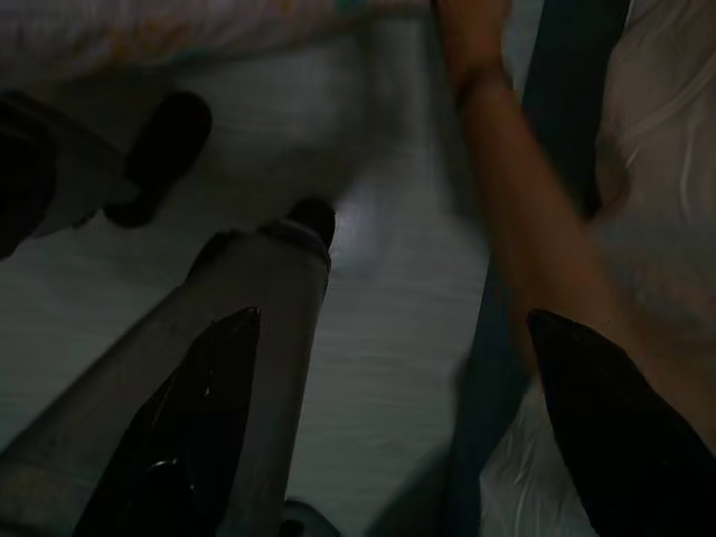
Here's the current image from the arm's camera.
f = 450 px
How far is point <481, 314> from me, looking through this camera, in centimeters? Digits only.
65.3

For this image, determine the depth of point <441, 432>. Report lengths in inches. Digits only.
28.7

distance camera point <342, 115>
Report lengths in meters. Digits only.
0.592

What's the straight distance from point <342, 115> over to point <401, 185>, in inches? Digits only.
4.7

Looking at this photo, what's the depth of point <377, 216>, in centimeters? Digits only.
61.9

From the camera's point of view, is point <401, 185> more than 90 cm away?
No.

